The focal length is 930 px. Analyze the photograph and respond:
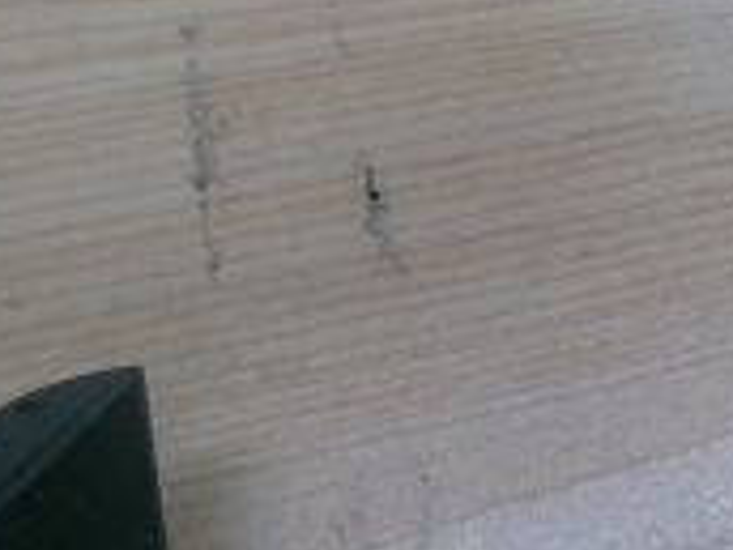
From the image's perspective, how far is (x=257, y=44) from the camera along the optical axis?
5.43 inches

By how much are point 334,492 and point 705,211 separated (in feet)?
0.19

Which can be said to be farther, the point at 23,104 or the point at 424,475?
the point at 23,104

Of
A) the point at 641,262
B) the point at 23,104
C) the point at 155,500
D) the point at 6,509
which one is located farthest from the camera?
the point at 23,104

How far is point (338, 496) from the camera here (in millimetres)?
103

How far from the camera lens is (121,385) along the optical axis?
0.279ft

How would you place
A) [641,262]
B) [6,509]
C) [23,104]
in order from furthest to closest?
[23,104]
[641,262]
[6,509]

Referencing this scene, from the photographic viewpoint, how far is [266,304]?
0.382ft

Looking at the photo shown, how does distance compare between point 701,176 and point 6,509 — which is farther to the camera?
point 701,176

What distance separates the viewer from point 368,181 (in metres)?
0.12

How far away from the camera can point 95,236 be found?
0.410 ft

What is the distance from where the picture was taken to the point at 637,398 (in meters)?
0.10

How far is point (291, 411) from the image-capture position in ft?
0.36

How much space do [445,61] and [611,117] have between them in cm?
2.5

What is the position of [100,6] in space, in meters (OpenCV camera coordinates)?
(-0.038, -0.039, 0.145)

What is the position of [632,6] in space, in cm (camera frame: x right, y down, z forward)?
(3.9, -3.9, 13.3)

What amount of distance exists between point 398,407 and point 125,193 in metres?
0.05

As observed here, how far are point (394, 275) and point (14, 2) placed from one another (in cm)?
7.4

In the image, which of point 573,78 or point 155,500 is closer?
point 155,500

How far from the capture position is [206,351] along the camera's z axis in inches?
4.50

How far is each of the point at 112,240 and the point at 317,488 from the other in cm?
4.3

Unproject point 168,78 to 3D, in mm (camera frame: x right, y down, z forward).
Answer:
(-27, -27, 137)
